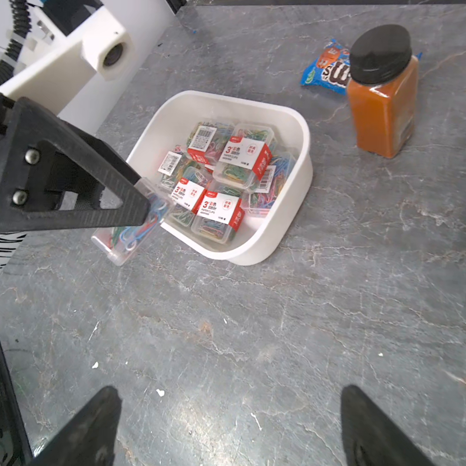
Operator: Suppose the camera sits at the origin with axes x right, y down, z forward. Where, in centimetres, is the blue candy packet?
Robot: (11.7, -17.4, 35.0)
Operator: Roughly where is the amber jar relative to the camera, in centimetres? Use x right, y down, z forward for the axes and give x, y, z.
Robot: (11.9, -10.3, 22.7)
